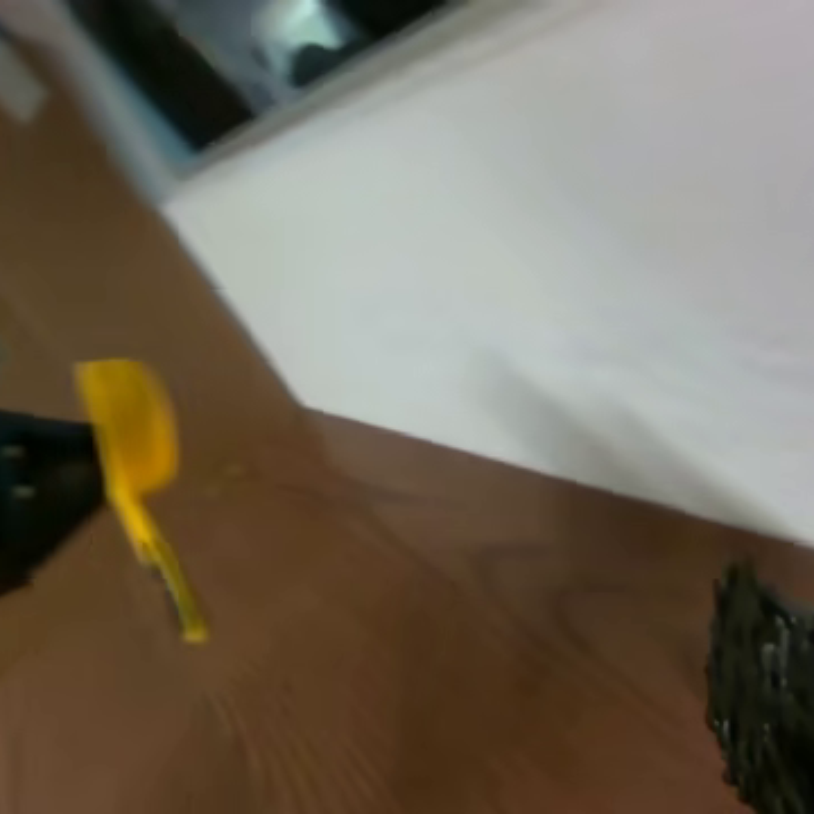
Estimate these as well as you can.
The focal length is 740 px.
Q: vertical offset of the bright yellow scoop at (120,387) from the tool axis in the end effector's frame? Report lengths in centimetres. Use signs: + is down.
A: 5.2
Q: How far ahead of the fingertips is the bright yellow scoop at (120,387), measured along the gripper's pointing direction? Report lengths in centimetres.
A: 21.2
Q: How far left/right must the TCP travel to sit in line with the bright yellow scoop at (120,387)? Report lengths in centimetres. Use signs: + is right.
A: -8.4
